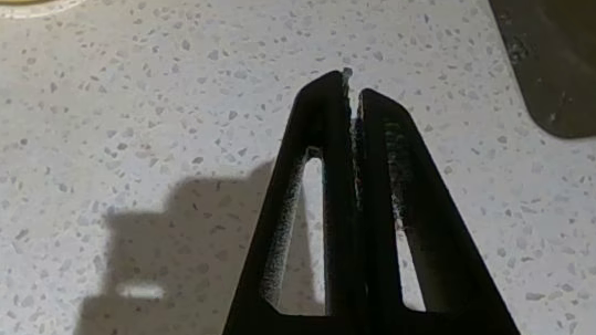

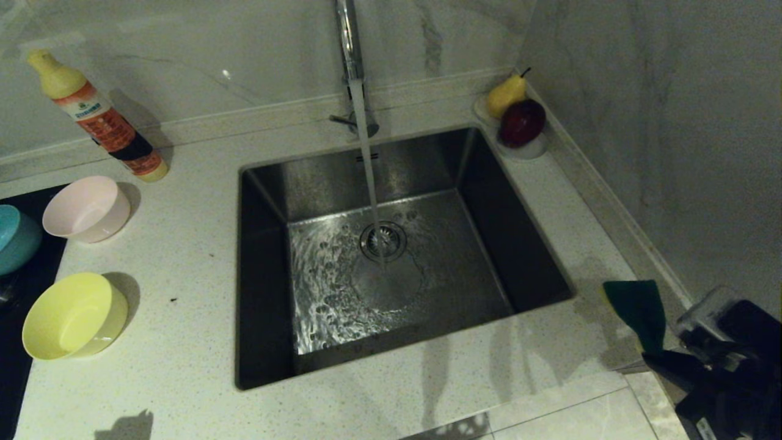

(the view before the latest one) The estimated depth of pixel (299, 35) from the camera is 317 mm.
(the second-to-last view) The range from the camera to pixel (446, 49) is 321 mm.
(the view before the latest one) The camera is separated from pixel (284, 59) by 311 mm.
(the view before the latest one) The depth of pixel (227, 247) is 281 mm.
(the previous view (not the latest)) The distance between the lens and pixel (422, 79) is 316 mm.
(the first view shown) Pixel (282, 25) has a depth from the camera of 318 mm.
